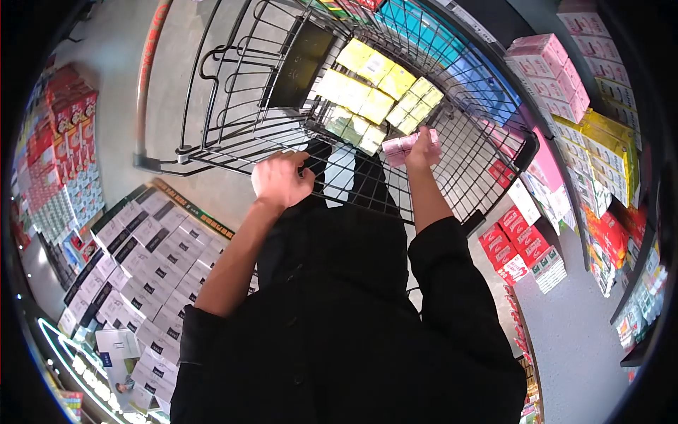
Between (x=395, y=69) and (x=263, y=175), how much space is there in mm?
403

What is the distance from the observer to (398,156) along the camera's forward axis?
21.28 inches

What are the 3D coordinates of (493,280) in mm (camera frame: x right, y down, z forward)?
(1204, 512, 1360)

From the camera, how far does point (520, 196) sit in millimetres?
804

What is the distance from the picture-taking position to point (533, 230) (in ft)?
2.848

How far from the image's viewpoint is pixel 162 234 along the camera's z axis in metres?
1.082

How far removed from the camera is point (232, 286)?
0.258 metres

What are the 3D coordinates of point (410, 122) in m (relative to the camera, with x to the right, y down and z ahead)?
(0.175, -0.235, 0.493)

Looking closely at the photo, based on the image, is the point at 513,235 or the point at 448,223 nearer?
the point at 448,223

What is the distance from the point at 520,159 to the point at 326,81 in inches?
20.04

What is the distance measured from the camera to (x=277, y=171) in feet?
1.147

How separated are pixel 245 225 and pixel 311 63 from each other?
0.397m

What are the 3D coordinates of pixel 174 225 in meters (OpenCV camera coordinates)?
(-1.137, 0.064, 1.156)

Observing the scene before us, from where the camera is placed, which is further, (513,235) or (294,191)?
(513,235)

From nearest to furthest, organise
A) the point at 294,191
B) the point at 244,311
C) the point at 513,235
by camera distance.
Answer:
the point at 244,311, the point at 294,191, the point at 513,235

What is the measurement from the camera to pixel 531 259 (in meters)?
0.807

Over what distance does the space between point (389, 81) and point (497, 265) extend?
115.5 centimetres

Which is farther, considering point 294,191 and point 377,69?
point 377,69

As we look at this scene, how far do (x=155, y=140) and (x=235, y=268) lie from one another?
135.9cm

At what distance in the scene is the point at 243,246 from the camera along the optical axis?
11.78 inches

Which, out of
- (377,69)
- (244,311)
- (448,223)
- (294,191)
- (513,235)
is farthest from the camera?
(513,235)

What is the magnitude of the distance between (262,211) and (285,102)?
11.50 inches

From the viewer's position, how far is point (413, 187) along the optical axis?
1.391ft
